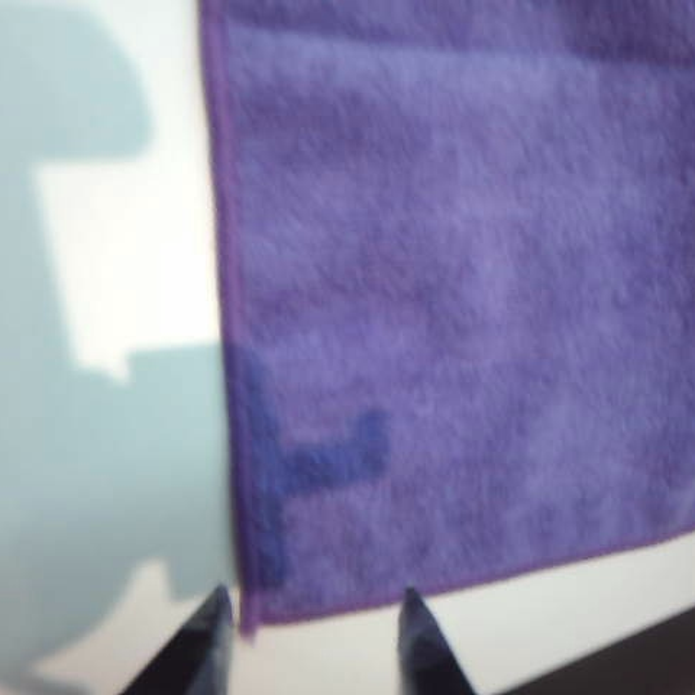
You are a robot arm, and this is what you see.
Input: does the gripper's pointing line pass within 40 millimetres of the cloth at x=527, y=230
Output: no
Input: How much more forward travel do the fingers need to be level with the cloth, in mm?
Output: The fingertips would draw level with the cloth after a forward move of 113 millimetres.
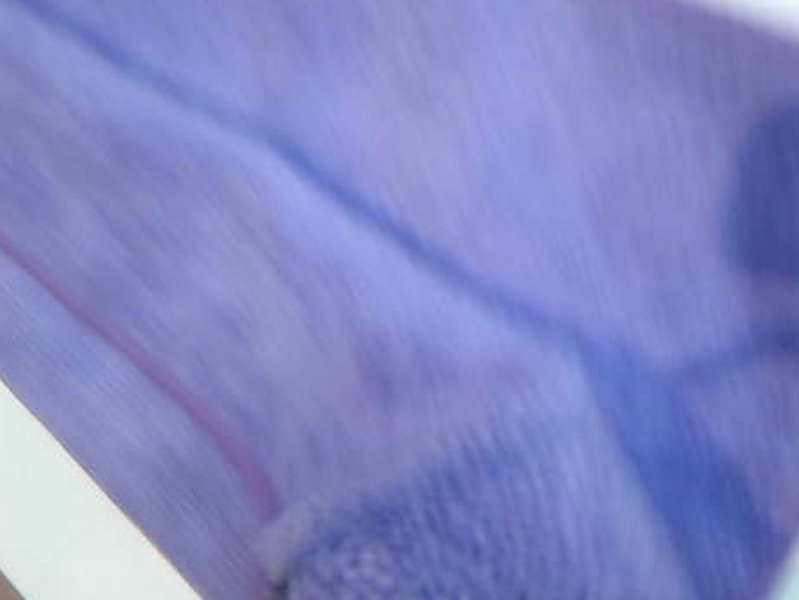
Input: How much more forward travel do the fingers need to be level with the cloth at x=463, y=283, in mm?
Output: The fingertips would draw level with the cloth after a forward move of 63 millimetres.
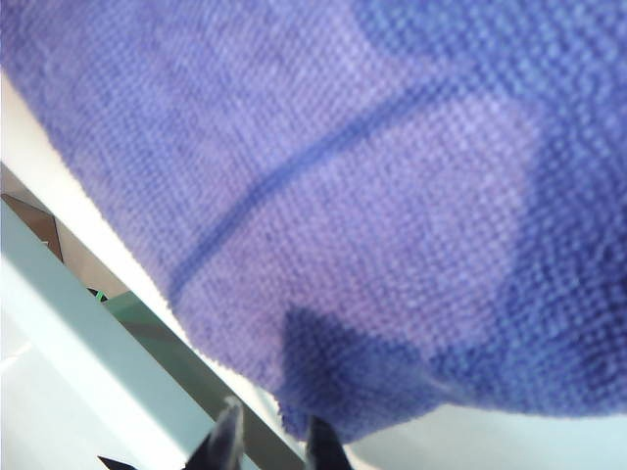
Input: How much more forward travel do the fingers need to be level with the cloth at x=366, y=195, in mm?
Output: The fingertips would draw level with the cloth after a forward move of 10 millimetres.
